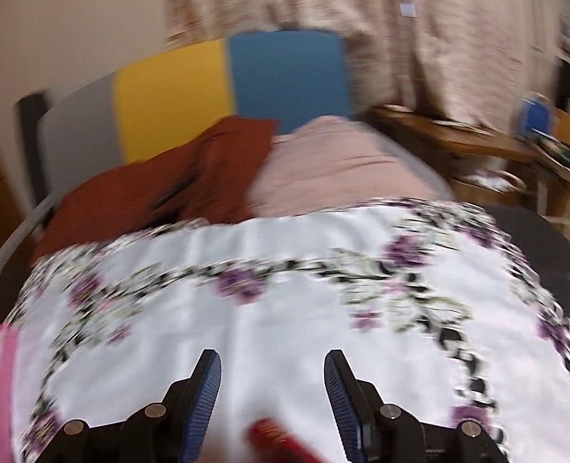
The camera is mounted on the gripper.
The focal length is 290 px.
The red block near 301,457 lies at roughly 14.0 cm from the camera.
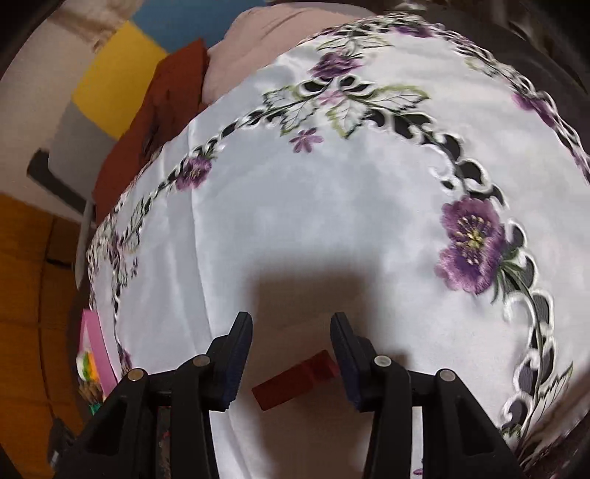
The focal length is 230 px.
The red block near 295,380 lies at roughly 12.7 cm from the camera.
